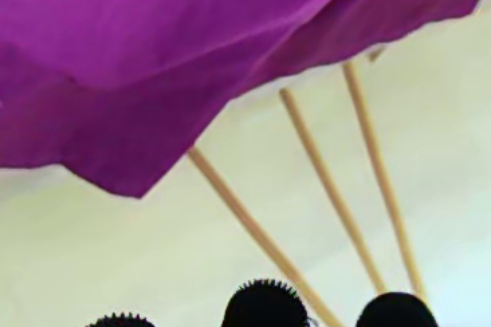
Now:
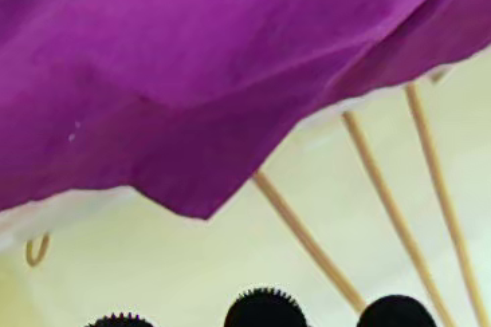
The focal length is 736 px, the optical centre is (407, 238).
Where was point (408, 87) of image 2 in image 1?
[345, 66]
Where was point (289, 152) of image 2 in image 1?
[223, 129]
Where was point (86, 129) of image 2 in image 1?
[10, 109]
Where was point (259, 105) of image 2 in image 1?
[188, 85]
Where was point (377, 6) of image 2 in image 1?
out of view
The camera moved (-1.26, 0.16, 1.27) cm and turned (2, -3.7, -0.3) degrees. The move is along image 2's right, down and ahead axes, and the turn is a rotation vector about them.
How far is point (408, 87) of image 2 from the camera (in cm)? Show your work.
In image 1: (345, 66)
Lens distortion: small
Corrected for the turn = (345, 66) rotated by (-2, 3.7, 0.3) degrees = (394, 93)
Parallax in x = 394 - 408 = -14 px
Pixels from centre = 394 - 407 = -13 px
Depth = (focal length × move right - pixels from centre × move ahead) / parallax = (736 × (-1.26) - (-13) × 1.27) / (-14) = (-927.36 - (-16.51)) / (-14) = -910.85 / (-14) = 65.1 cm
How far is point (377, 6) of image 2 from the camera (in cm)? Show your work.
In image 1: out of view, so can't triangulate
Depth by eye ≈ 29.4 cm
